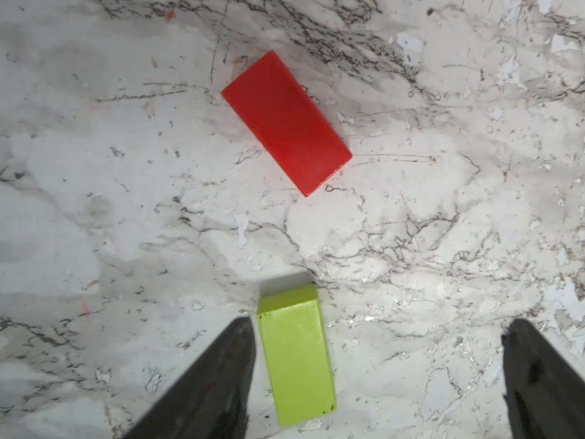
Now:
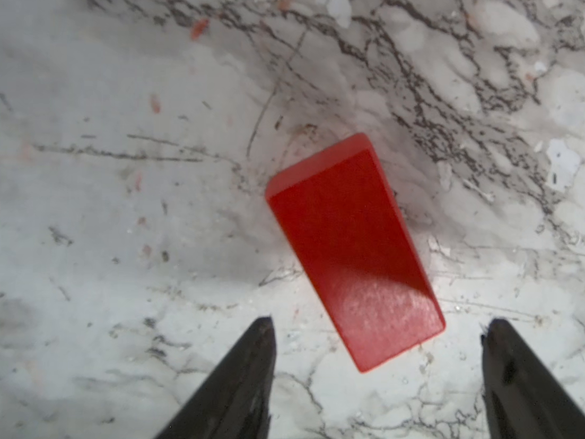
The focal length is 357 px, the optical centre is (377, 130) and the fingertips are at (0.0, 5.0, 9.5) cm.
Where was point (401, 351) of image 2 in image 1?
[328, 180]
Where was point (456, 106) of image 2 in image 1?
[329, 26]
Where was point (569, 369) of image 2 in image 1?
[470, 194]
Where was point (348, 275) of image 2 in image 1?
[286, 139]
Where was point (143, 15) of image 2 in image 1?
[139, 15]
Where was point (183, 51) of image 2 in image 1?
[163, 29]
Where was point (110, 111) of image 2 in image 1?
[131, 72]
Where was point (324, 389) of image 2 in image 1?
[297, 233]
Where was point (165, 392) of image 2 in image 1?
[195, 247]
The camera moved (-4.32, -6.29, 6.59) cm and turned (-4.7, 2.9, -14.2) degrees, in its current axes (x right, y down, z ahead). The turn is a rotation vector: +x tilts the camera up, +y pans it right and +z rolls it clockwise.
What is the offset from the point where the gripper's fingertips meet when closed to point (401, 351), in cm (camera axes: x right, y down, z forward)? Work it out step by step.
In image 1: (328, 180)
Lens distortion: small
Corrected for the turn = (328, 180) rotated by (4.7, -2.9, 14.2) degrees = (303, 135)
Disparity in y = 135 - 351 = -216 px
Pixels from centre = 135 - 130 = 5 px
Depth = (focal length · move down - pixels from centre · move ahead) / disparity = (357 · (-6.29) - 5 · 6.59) / (-216) = (-2245.53 - 32.95) / (-216) = -2278.48 / (-216) = 10.5 cm
Right of the camera ≈ 0.7 cm
Down from the camera ≈ 6.0 cm
From the fingertips = (right, down, depth) - fingertips = (0.7, 6.0, 10.5) - (0.0, 5.0, 9.5) = (0.7, 1.0, 1.0) cm
Would closing now pinch that exact spot? maybe
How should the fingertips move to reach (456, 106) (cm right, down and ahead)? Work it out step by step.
In image 1: (329, 26)
Lens distortion: small
Corrected for the turn = (329, 26) rotated by (4.7, -2.9, 14.2) degrees = (341, -18)
Disparity in y = -18 - 106 = -124 px
Pixels from centre = -18 - 130 = -148 px
Depth = (focal length · move down - pixels from centre · move ahead) / disparity = (357 · (-6.29) - (-148) · 6.59) / (-124) = (-2245.53 - (-975.32)) / (-124) = -1270.21 / (-124) = 10.2 cm
Right of the camera = (x - centre x) · depth / focal length = (456 - 377) · 10.2 / 357 = 2.3 cm
Down from the camera = (y - centre y) · depth / focal length = (106 - 130) · 10.2 / 357 = -0.7 cm
From the fingertips = (right, down, depth) - fingertips = (2.3, -0.7, 10.2) - (0.0, 5.0, 9.5) = (2.3, -5.7, 0.7) cm
Would closing now pinch that exact spot? no
